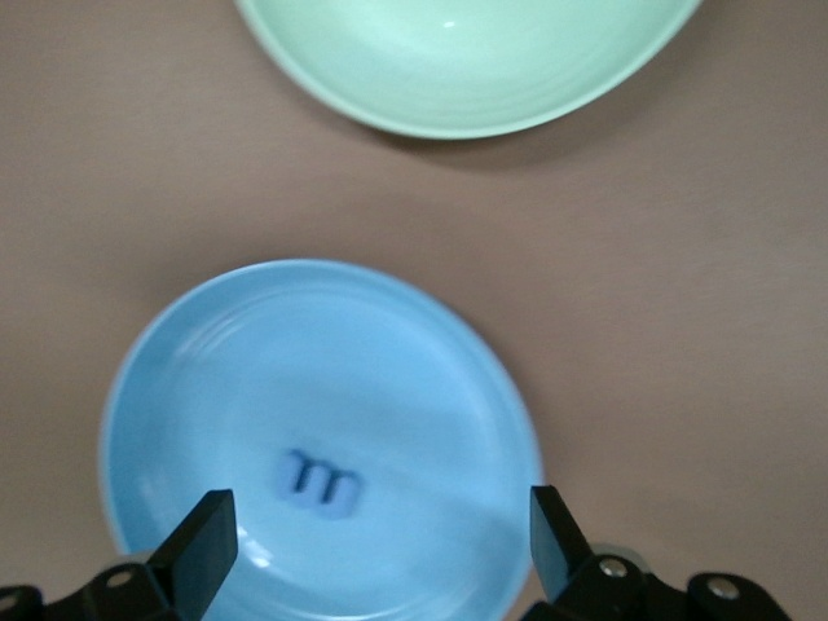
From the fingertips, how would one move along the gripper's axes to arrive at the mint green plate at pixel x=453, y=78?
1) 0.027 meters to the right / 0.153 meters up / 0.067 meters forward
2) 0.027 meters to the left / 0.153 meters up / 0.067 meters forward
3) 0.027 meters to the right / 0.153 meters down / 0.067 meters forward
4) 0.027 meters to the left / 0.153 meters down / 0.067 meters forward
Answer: 1)
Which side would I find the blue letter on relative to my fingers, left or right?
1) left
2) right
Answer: 1)
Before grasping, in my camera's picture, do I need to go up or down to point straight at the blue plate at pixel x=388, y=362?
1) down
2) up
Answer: 2)
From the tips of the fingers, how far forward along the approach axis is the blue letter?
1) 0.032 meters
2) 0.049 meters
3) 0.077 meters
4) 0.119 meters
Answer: 3)
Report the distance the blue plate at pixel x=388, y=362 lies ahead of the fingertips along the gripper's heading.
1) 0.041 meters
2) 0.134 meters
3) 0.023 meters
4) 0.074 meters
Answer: 4)
